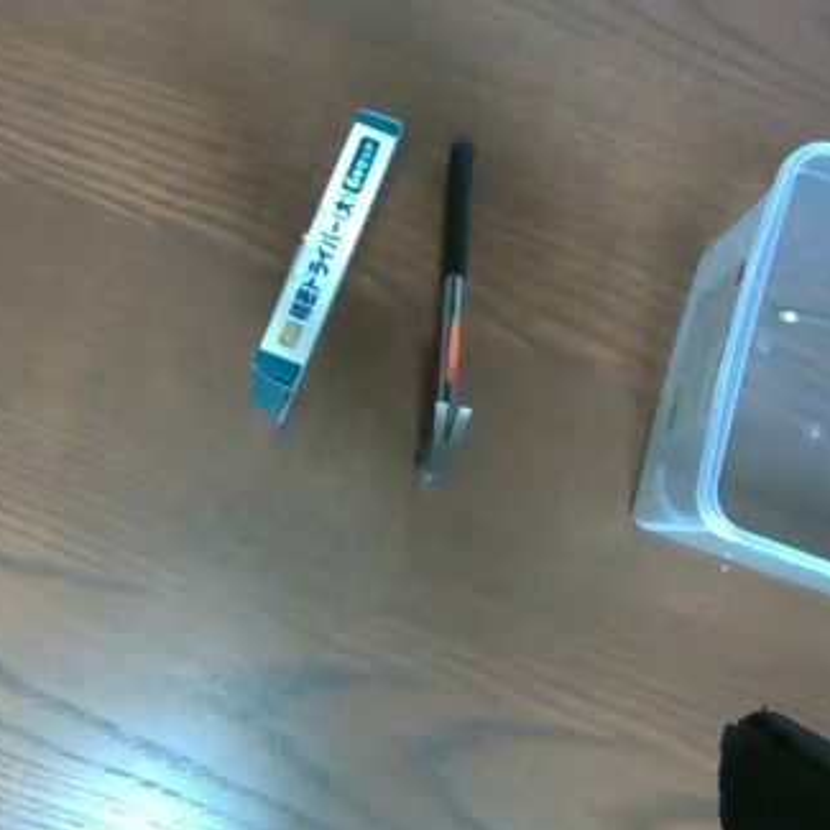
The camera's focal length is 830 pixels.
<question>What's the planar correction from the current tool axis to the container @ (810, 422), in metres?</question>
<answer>Move the gripper 0.268 metres right and 0.105 metres down.</answer>
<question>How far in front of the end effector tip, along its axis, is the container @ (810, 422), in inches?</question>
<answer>About 13.4 inches, forward only.</answer>
